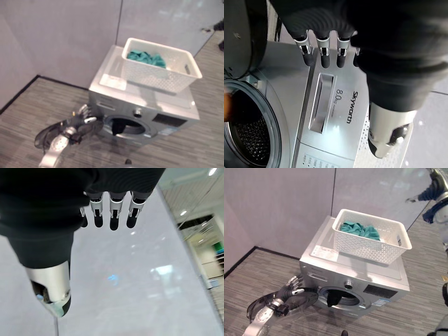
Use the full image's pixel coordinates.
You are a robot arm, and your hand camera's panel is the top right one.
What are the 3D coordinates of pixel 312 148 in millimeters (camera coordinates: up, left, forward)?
(-143, 65, 269)

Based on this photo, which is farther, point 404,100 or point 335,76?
point 335,76

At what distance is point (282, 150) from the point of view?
30.1cm

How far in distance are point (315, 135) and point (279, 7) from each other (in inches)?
10.18

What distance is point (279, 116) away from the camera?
29.4 cm

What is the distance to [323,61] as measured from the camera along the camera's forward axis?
18.6 cm

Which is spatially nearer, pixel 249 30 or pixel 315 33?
pixel 315 33

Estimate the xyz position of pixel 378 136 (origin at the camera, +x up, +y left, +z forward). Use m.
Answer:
(-0.040, -0.035, 0.095)

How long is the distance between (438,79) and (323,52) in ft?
0.47

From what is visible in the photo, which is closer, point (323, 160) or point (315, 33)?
point (315, 33)

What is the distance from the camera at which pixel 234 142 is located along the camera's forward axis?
465 millimetres

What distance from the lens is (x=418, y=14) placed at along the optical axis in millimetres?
41

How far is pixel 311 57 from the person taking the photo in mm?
175

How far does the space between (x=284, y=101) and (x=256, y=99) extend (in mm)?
99

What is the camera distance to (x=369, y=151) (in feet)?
0.97

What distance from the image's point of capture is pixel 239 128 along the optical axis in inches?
18.24

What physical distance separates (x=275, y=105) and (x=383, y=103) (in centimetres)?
30.0

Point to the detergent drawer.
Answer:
[320, 103]
